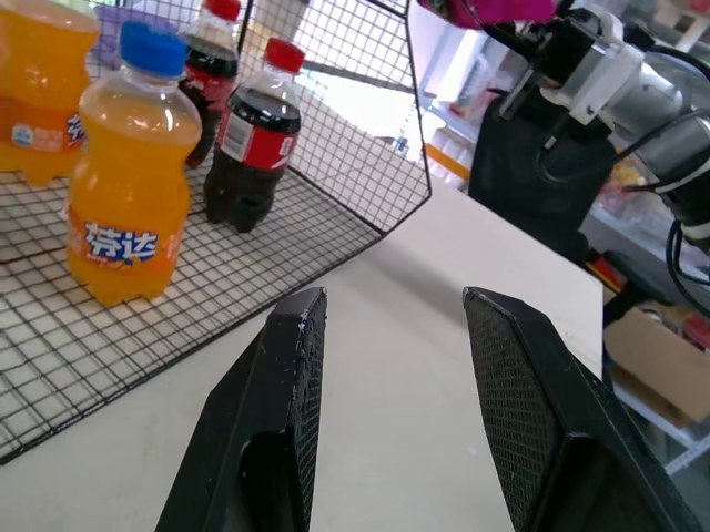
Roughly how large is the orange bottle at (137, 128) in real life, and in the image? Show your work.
Actual size ~ 15.2 cm
Opposite edges: (117, 302), (150, 29)
Apparent size = sqrt((150 - 117)**2 + (302 - 29)**2) = 275 px
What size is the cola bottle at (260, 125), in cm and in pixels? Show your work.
Actual size ~ 14.6 cm
Opposite edges: (228, 222), (288, 43)
Apparent size = sqrt((288 - 228)**2 + (222 - 43)**2) = 189 px
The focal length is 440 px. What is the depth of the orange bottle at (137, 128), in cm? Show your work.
Distance from the camera = focal length * actual size / apparent size = 440 * 15.2 / 275 = 24.3 cm
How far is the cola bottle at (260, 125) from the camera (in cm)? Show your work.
Distance from the camera = focal length * actual size / apparent size = 440 * 14.6 / 189 = 34.0 cm
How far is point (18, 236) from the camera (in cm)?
27.3
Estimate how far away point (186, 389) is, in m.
0.241
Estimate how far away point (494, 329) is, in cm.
8.5
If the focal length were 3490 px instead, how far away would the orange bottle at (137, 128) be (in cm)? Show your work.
Distance from the camera = focal length * actual size / apparent size = 3490 * 15.2 / 275 = 192.9 cm
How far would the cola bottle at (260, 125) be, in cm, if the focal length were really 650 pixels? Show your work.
Distance from the camera = focal length * actual size / apparent size = 650 * 14.6 / 189 = 50.2 cm
